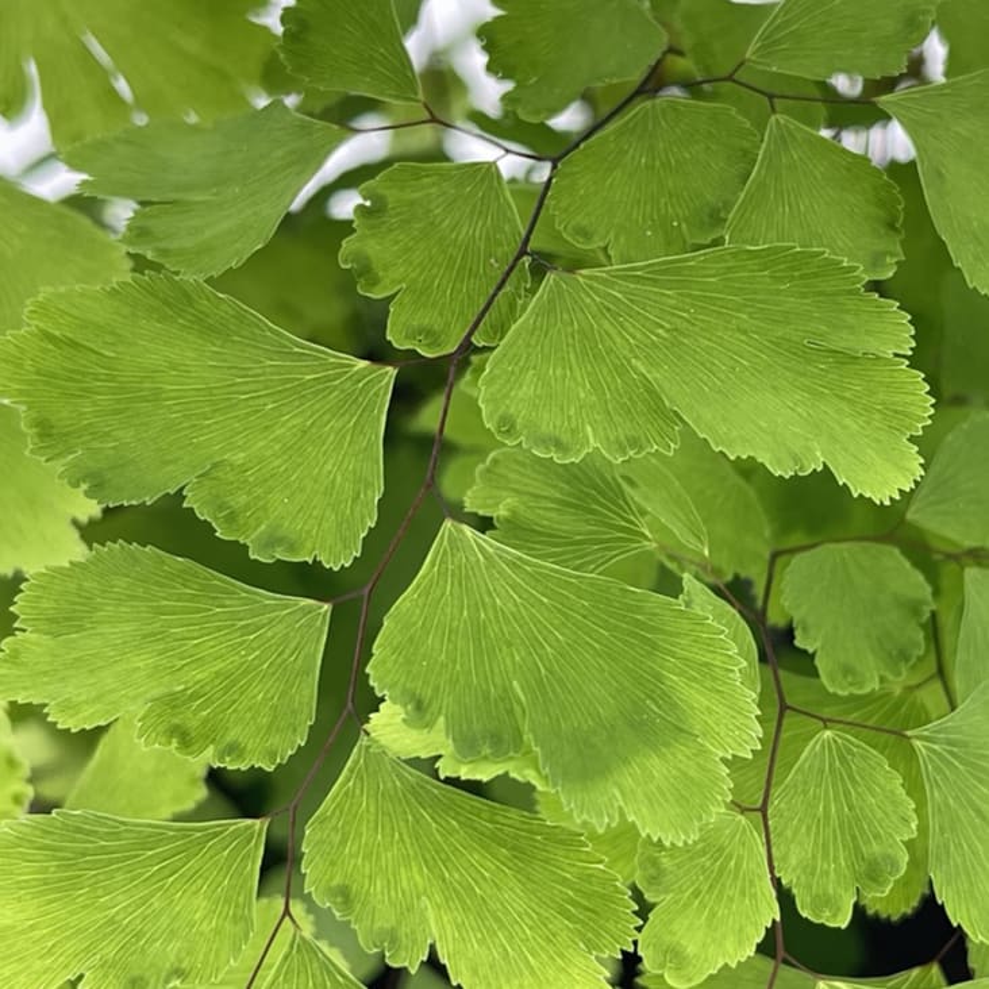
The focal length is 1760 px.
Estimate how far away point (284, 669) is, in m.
0.130
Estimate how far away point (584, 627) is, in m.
0.125
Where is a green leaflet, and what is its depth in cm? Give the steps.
Pixel: (716, 368)
Endpoints: (493, 356), (923, 384)
Size in the image = √((923 - 493)² + (384 - 356)²) = 431 px
Physical size ≈ 3.0 cm
Depth = focal length · physical size / size in the image = 1760 · 3.0 / 431 = 12.3 cm
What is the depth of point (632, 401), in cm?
12.2
